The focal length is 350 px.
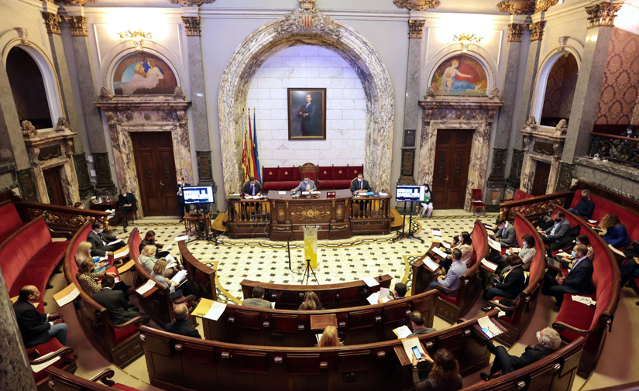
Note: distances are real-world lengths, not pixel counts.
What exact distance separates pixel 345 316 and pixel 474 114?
9.00 m

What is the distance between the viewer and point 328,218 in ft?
31.6

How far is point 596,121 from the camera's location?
8.84m

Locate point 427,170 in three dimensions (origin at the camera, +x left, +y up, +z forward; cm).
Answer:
(-362, 83, 1162)

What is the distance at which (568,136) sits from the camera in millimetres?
9117

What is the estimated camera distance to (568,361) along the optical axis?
12.2ft

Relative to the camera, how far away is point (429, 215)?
37.2 ft

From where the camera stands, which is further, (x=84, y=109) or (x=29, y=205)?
(x=84, y=109)

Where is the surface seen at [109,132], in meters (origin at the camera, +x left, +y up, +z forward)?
(6.41, 1.94, 10.64)

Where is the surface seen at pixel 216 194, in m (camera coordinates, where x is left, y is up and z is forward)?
(3.33, 0.03, 11.25)

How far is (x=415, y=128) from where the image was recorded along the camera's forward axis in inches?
439

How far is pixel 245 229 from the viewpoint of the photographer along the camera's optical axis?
9.65 meters

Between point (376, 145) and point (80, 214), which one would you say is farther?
point (376, 145)

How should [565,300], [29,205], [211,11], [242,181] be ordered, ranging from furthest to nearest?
[242,181] → [211,11] → [29,205] → [565,300]

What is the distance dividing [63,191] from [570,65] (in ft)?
52.6

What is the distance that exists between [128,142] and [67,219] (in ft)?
10.7

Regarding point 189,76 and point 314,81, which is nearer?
point 189,76

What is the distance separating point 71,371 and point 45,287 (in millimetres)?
2554

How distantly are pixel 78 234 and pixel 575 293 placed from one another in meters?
9.12

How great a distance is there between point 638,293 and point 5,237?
12.7 meters

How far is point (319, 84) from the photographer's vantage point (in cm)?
1227

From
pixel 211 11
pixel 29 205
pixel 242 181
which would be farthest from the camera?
pixel 242 181

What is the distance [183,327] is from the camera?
14.2 feet
